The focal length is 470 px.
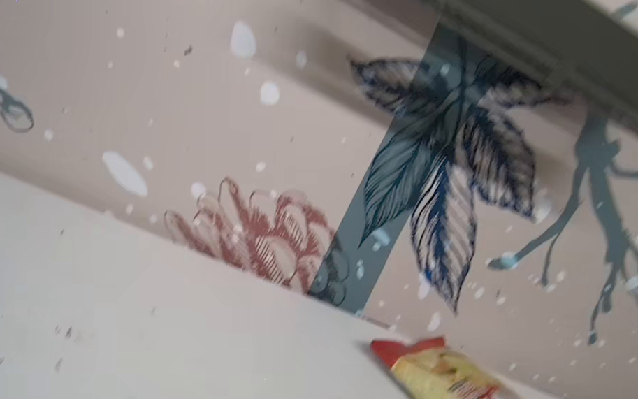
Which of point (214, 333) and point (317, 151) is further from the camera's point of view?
point (317, 151)

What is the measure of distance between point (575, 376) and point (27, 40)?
2.944 feet

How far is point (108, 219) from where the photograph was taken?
55.0cm

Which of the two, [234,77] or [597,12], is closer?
[597,12]

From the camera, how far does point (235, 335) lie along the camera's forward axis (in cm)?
47.4

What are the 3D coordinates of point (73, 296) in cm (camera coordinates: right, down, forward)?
(-22.5, 8.3, 40.4)

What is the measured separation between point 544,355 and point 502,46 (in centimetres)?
51.4

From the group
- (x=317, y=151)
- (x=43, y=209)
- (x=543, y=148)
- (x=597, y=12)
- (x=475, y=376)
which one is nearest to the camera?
(x=597, y=12)

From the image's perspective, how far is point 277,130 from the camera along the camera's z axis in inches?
23.23

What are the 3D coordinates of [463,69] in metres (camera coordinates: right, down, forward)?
(0.168, -0.139, 0.608)

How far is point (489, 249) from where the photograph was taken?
2.273ft

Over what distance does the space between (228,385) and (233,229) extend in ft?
0.806

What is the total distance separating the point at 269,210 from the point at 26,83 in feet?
1.028

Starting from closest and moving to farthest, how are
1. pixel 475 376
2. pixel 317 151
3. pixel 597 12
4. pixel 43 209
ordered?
1. pixel 597 12
2. pixel 43 209
3. pixel 475 376
4. pixel 317 151

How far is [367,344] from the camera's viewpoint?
598mm

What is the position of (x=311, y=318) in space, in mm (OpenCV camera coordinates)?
(-11, 141, 584)

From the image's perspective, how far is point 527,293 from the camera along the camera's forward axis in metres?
0.724

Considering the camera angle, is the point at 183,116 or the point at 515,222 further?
the point at 515,222

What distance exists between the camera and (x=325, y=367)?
504mm

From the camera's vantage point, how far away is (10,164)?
0.542 m

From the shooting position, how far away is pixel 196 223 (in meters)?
0.605

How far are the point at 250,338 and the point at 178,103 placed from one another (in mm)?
271

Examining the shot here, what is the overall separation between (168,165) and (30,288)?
23.2 centimetres
